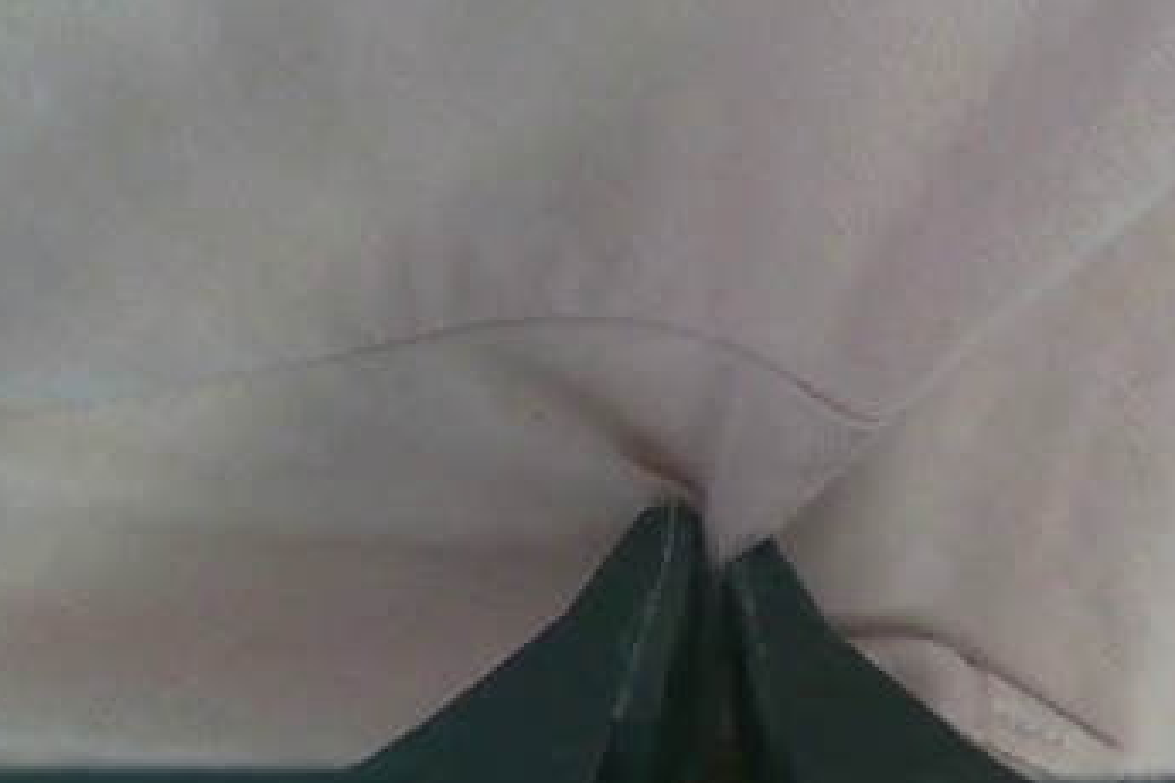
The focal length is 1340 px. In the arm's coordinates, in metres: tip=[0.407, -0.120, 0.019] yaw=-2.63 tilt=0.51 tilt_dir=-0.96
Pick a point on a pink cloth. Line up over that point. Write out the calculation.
Pink cloth: at (778, 69)
Going straight down, the gripper lands at: (703, 544)
Offset right in the image ≈ 0.007 m
Offset up in the image ≈ 0.052 m
Image right, in the arm's axes = (cos(yaw), sin(yaw)) = (cos(-2.63), sin(-2.63)) = (-0.872, -0.490)
Image up, in the arm's axes = (-sin(yaw), cos(yaw)) = (0.490, -0.872)
Move = offset right · image right + offset up · image up = 0.007 · (-0.872, -0.490) + 0.052 · (0.490, -0.872) = (0.019, -0.049) m
Goal = tip + move = (0.407, -0.120) + (0.019, -0.049) = (0.426, -0.169) m
Length of the move = √(0.019² + (-0.049)²) = 0.053 m
Lined up already (within 0.02 m)? 0.053 ≥ 0.02, so no
